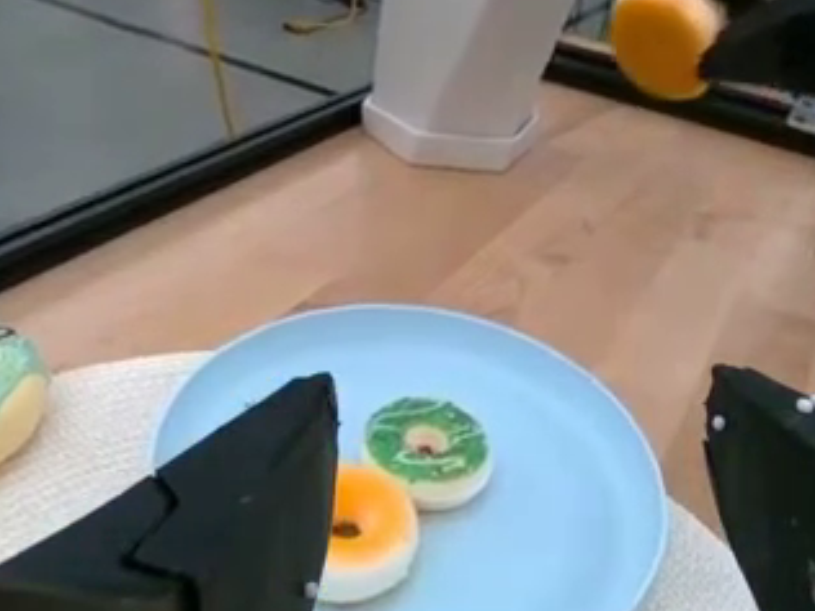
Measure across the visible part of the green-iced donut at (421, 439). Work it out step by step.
Actual size ≈ 4.9 cm
Opposite edges: (386, 408), (478, 491)
Apparent size = √((478 − 386)² + (491 − 408)²) = 124 px
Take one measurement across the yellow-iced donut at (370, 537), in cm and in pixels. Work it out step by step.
Actual size ≈ 4.3 cm
Opposite edges: (362, 599), (382, 472)
Apparent size = √((382 − 362)² + (599 − 472)²) = 129 px
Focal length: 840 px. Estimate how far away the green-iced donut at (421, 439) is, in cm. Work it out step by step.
Depth = focal length × actual size / apparent size = 840 × 4.9 / 124 = 33.2 cm
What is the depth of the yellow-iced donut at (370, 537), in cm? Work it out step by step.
Depth = focal length × actual size / apparent size = 840 × 4.3 / 129 = 28.0 cm
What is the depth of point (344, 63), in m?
3.297
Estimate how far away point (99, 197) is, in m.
0.453
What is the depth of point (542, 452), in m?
0.344
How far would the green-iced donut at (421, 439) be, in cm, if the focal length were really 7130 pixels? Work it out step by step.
Depth = focal length × actual size / apparent size = 7130 × 4.9 / 124 = 281.8 cm
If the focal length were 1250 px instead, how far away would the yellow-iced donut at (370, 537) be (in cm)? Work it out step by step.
Depth = focal length × actual size / apparent size = 1250 × 4.3 / 129 = 41.7 cm
